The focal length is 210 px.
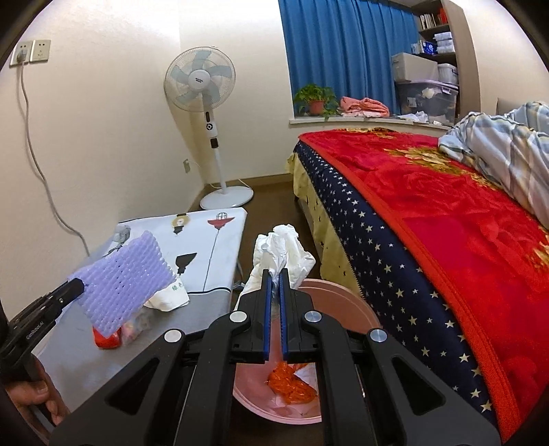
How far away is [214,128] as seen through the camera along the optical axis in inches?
48.69

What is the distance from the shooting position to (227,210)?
1.994 ft

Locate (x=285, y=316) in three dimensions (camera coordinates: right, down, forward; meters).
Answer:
(0.005, 0.038, 0.083)

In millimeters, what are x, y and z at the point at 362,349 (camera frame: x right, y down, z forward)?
(33, 46, 64)

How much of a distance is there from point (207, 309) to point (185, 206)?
1083mm

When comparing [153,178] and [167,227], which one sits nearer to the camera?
[167,227]

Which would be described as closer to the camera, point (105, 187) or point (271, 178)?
point (105, 187)

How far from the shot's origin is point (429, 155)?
55.3 cm

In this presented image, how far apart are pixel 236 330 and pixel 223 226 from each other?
1.618ft

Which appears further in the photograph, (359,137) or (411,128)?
(411,128)

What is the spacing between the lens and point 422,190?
12.34 inches

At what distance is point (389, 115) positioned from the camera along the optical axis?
60.82 inches

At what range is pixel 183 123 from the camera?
1262 mm

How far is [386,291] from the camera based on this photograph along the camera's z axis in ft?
0.794

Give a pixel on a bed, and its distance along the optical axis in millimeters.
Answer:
(446, 223), 232 millimeters

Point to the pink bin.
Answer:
(343, 302)

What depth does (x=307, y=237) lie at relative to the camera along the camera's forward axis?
107.7 centimetres

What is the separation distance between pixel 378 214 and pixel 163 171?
1068 millimetres

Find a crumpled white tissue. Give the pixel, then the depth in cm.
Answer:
(281, 250), 13.5 cm

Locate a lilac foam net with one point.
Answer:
[123, 281]

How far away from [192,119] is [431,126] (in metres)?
2.078
